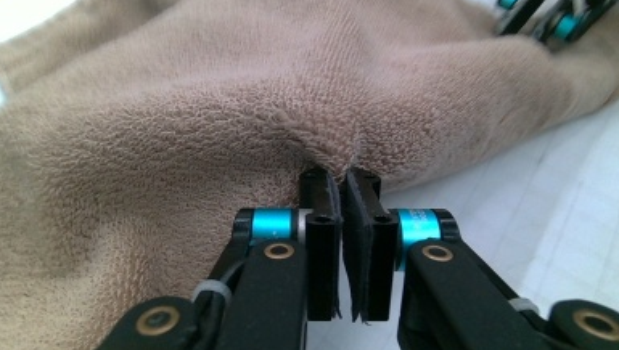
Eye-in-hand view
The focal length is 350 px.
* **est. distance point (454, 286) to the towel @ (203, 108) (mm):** 85
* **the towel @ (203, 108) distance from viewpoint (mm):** 108
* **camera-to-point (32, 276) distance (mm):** 125
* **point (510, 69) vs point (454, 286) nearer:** point (454, 286)
